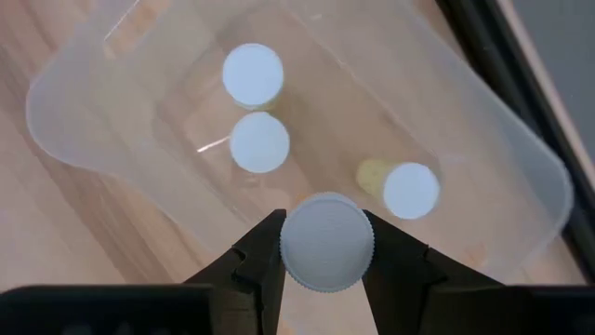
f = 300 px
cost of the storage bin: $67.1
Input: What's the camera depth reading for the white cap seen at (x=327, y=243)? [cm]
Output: 8.0 cm.
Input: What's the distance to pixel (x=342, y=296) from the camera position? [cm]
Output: 21.6 cm.
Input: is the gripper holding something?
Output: yes, it is
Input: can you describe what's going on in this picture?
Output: a black gripper is holding a round, white-topped object above a clear plastic bin. three more small objects with white round tops are in the bin. the bin sits on a light wood-look surface, with something dark along the right side.
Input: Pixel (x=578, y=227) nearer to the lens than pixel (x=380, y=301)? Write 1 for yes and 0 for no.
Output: 0
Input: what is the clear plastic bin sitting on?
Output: a wood-look surface
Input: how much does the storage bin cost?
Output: the storage bin costs $67.1.
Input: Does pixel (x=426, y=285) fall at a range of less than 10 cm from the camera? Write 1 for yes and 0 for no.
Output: 1
